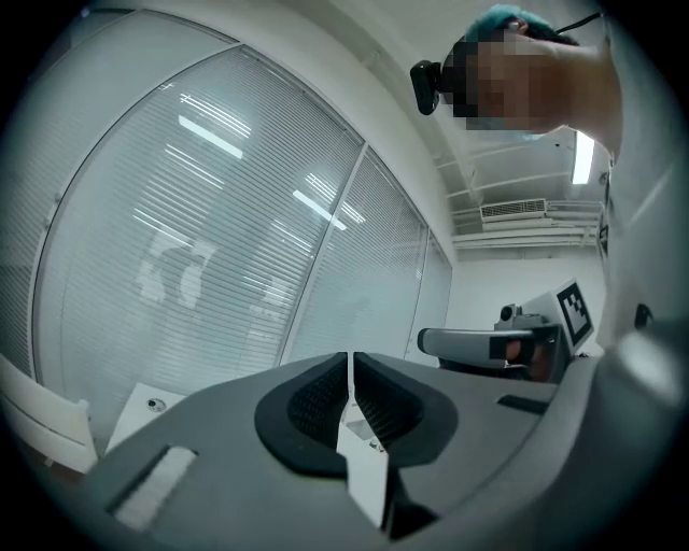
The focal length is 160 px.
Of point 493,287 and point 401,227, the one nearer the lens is point 401,227.
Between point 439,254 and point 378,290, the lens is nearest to point 378,290.
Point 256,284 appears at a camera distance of 586 mm.
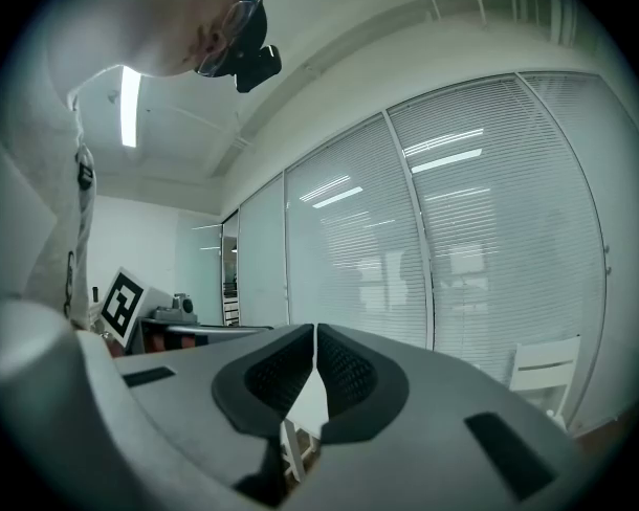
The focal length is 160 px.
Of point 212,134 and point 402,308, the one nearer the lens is point 402,308.
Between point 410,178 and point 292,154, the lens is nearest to point 410,178.
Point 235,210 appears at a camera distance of 2384 mm.
